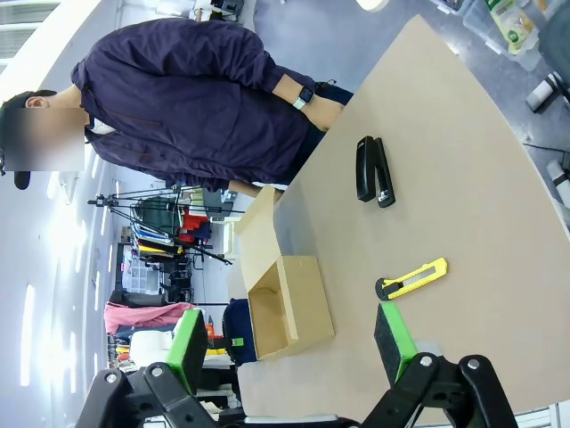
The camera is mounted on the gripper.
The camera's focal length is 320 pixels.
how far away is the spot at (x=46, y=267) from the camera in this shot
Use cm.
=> 335 centimetres
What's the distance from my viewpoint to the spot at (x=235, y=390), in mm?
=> 2056 millimetres
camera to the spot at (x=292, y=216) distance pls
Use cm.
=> 82 centimetres
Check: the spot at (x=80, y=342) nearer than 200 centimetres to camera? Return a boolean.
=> false
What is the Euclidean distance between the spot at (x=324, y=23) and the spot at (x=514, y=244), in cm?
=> 274 centimetres
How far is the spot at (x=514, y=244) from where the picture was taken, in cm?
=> 30 centimetres
